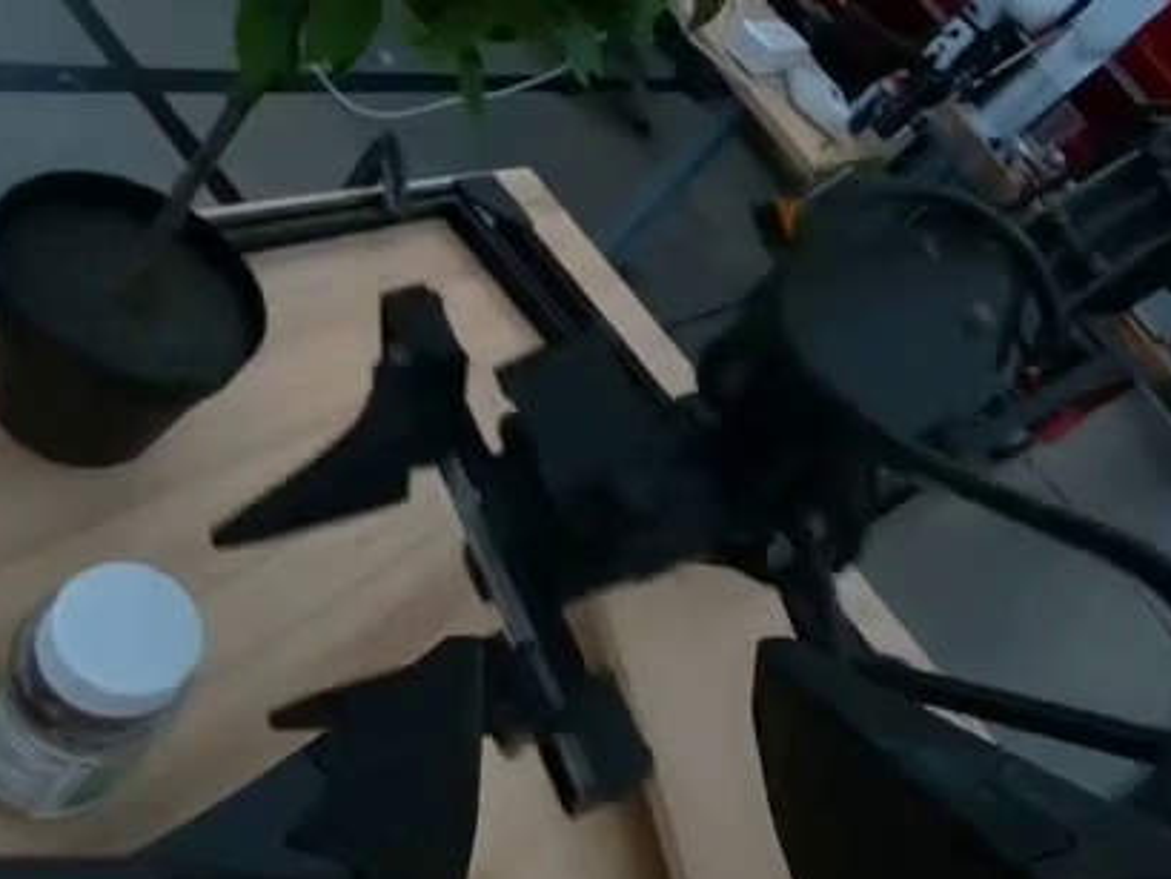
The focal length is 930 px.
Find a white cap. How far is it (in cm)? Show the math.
Location: (121, 634)
Endpoints: (74, 703), (166, 575)
Size in the image = √((166 - 74)² + (703 - 575)²) = 158 px
Physical size ≈ 5.2 cm
Depth = focal length × physical size / size in the image = 930 × 5.2 / 158 = 30.6 cm
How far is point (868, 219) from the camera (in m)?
0.259
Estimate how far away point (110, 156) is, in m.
1.806
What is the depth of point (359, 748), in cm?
7.5
